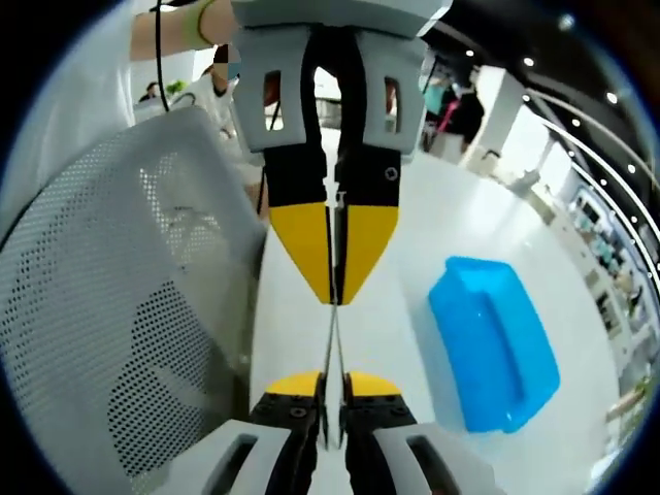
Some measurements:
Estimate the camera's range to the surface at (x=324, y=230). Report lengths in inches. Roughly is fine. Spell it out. Three inches.
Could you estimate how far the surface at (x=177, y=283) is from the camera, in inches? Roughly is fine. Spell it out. Five inches.
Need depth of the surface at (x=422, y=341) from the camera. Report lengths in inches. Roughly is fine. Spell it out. Seven inches.
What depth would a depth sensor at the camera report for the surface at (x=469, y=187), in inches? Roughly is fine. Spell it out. Twenty-two inches.
